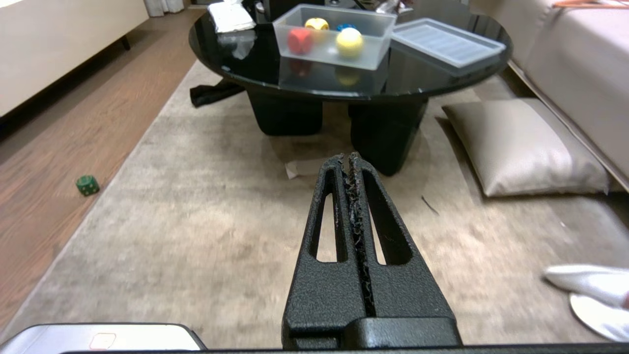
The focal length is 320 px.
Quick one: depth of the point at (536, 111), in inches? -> 42.9
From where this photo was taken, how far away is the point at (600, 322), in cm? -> 67.0
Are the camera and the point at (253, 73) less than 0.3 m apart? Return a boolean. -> False
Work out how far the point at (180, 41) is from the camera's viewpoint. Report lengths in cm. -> 201.9
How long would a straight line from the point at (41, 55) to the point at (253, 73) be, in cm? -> 115.9
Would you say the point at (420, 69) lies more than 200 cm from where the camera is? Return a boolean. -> False
